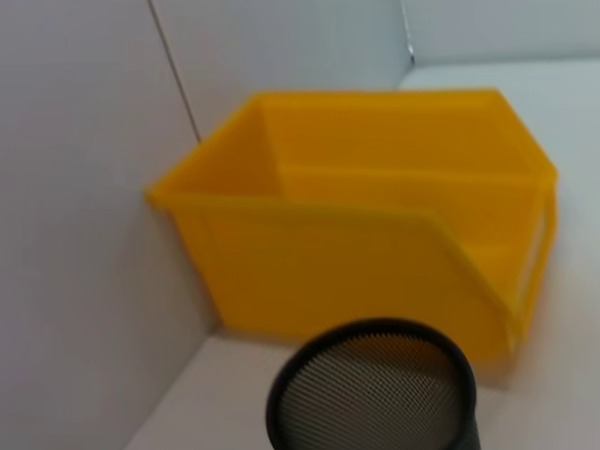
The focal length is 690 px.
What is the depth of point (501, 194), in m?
0.459
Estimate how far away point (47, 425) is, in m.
0.355
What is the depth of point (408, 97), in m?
0.455
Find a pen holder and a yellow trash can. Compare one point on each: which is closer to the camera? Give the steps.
Pen holder: at (374, 388), depth ≈ 31.5 cm
Yellow trash can: at (364, 224), depth ≈ 35.7 cm
Depths: 31.5 < 35.7
Closer to the camera: pen holder
